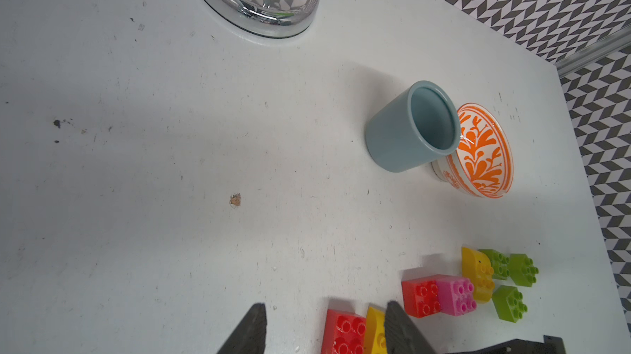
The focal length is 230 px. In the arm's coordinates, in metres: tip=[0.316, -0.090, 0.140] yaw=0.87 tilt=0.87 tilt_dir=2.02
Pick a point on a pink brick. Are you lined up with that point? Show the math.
Pink brick: at (456, 287)
Spot straight below the gripper: (252, 279)
Error right in the picture ≈ 0.206 m
Error up in the picture ≈ -0.012 m
Picture right, in the arm's axes = (cos(yaw), sin(yaw)) = (cos(0.87), sin(0.87)) = (0.645, 0.764)
Picture up, in the arm's axes = (-sin(yaw), cos(yaw)) = (-0.764, 0.645)
Move = error right × picture right + error up × picture up = 0.206 × (0.645, 0.764) + (-0.012) × (-0.764, 0.645) = (0.142, 0.150) m
Target = tip + move = (0.316, -0.090) + (0.142, 0.150) = (0.458, 0.060) m
Length of the move = √(0.142² + 0.150²) = 0.207 m
Lined up (within 0.02 m)? 0.207 ≥ 0.02, so no
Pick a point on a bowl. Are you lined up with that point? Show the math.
Bowl: at (477, 169)
Spot straight below the gripper: (252, 279)
Error right in the picture ≈ 0.300 m
Error up in the picture ≈ 0.128 m
Picture right, in the arm's axes = (cos(yaw), sin(yaw)) = (cos(0.87), sin(0.87)) = (0.645, 0.764)
Picture up, in the arm's axes = (-sin(yaw), cos(yaw)) = (-0.764, 0.645)
Move = error right × picture right + error up × picture up = 0.300 × (0.645, 0.764) + 0.128 × (-0.764, 0.645) = (0.096, 0.312) m
Target = tip + move = (0.316, -0.090) + (0.096, 0.312) = (0.412, 0.222) m
Length of the move = √(0.096² + 0.312²) = 0.326 m
Lined up (within 0.02 m)? 0.326 ≥ 0.02, so no
